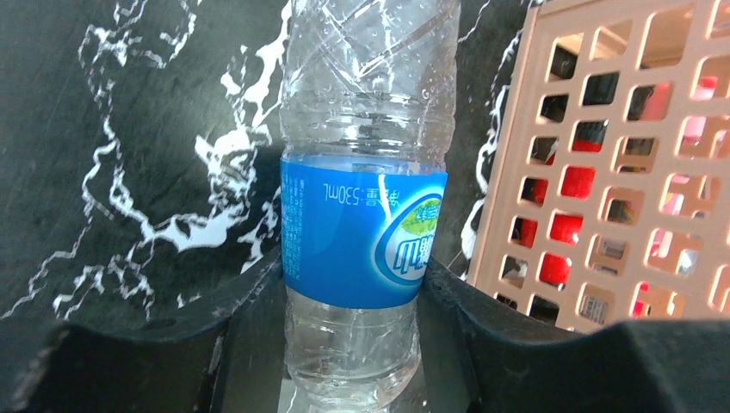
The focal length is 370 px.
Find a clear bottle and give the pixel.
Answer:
[365,87]

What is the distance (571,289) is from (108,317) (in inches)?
7.26

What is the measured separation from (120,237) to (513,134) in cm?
18.6

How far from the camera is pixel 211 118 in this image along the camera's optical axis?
137 mm

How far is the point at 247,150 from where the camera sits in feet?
0.475

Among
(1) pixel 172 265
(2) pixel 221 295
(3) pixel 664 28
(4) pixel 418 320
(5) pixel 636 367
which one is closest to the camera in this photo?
(5) pixel 636 367

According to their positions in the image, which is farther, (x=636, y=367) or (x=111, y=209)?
(x=111, y=209)

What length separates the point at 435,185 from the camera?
0.105m

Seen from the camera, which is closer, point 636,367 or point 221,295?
point 636,367

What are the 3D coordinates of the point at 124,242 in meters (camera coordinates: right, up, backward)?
(-0.084, -0.011, -0.132)

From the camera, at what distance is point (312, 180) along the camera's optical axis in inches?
3.93

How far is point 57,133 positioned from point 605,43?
0.239 metres

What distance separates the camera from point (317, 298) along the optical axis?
0.351 feet

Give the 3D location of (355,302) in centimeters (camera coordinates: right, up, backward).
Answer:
(-0.1, -2.6, -10.5)

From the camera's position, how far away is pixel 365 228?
0.325 feet

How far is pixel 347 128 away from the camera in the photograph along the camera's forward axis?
99mm

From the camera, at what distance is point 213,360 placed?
0.061m

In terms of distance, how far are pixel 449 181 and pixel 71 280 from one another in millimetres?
165
